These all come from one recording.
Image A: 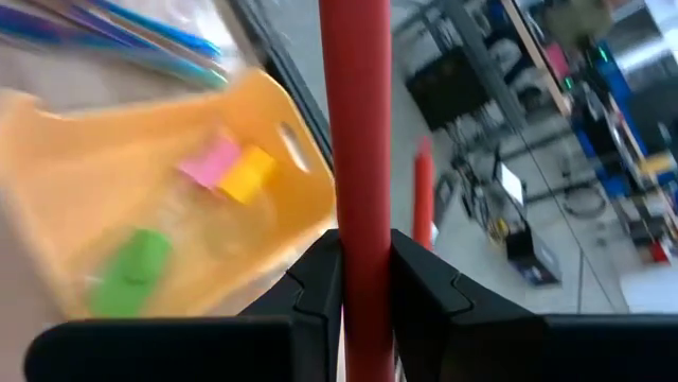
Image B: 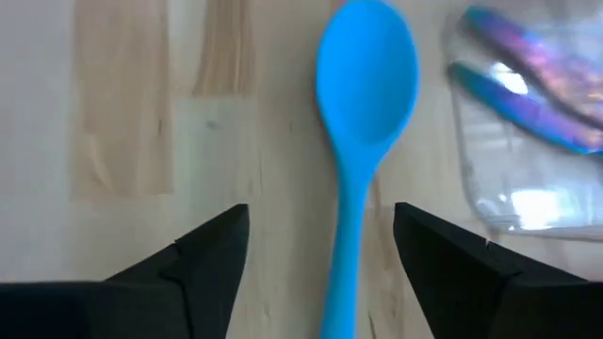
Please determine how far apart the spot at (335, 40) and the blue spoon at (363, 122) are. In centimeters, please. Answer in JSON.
{"result_cm": 4.6}

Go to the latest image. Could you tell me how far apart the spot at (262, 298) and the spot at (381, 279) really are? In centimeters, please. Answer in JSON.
{"result_cm": 6.1}

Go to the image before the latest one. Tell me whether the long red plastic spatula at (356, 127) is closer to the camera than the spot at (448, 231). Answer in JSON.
{"result": true}

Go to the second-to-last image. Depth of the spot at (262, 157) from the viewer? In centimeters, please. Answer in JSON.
{"result_cm": 33.1}

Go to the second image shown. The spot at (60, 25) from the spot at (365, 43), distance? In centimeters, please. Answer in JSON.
{"result_cm": 15.3}

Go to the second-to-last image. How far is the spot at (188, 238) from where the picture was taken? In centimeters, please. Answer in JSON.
{"result_cm": 28.1}

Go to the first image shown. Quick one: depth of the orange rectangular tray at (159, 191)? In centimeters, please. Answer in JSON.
{"result_cm": 27.8}

